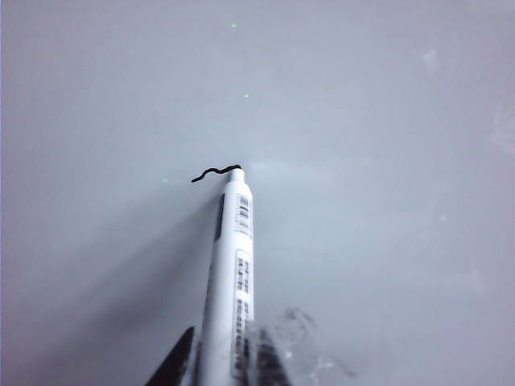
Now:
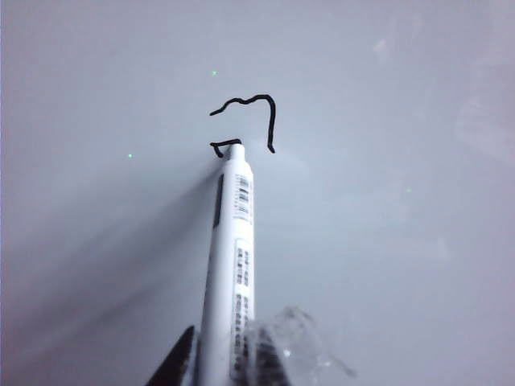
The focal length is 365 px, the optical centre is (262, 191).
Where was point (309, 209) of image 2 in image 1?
[281, 268]
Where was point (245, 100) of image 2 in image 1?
[220, 171]
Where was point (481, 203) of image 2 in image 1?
[441, 271]
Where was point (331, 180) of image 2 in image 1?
[300, 243]
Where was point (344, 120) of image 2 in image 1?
[307, 190]
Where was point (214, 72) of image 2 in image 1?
[193, 147]
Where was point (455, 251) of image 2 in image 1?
[420, 315]
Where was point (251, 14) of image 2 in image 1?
[221, 98]
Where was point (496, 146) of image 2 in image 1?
[451, 219]
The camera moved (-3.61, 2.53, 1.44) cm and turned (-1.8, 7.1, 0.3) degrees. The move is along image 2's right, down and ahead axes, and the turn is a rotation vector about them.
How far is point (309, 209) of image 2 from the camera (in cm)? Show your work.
In image 1: (281, 268)
Lens distortion: small
With the camera's turn undone = (281, 268) rotated by (1.8, -7.1, -0.3) degrees = (236, 256)
Disparity in x = 236 − 309 = -73 px
Pixels from centre = 236 − 262 = -26 px
Depth = (focal length × move right − pixels from centre × move ahead) / disparity = (365 × (-3.61) − (-26) × 1.44) / (-73) = (-1317.65 − (-37.44)) / (-73) = -1280.21 / (-73) = 17.5 cm
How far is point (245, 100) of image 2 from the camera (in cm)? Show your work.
In image 1: (220, 171)
Lens distortion: small
With the camera's turn undone = (220, 171) rotated by (1.8, -7.1, -0.3) degrees = (173, 159)
Disparity in x = 173 − 245 = -72 px
Pixels from centre = 173 − 262 = -89 px
Depth = (focal length × move right − pixels from centre × move ahead) / disparity = (365 × (-3.61) − (-89) × 1.44) / (-72) = (-1317.65 − (-128.16)) / (-72) = -1189.49 / (-72) = 16.5 cm
